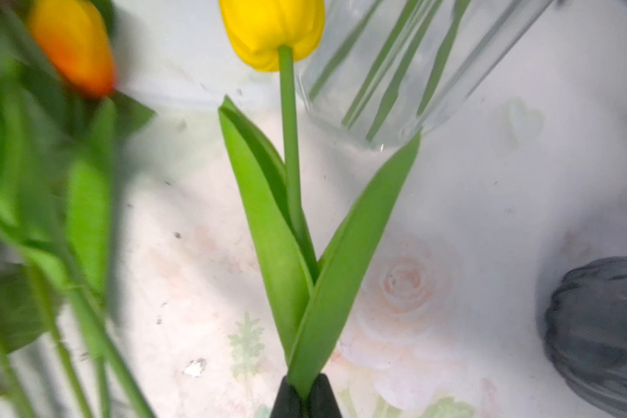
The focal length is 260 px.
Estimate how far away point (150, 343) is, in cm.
15.4
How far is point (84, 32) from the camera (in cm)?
11.9
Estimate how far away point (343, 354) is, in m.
0.175
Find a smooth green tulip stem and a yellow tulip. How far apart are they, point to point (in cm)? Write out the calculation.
Smooth green tulip stem: at (285, 51), depth ≈ 8.1 cm
Yellow tulip: at (267, 22), depth ≈ 7.5 cm
Difference in the image plane ≈ 0.6 cm
Depth difference = 8.1 - 7.5 = 0.6 cm
Total distance = √(difference in the image plane² + depth difference²) = √(0.6² + 0.6²) = 0.8 cm
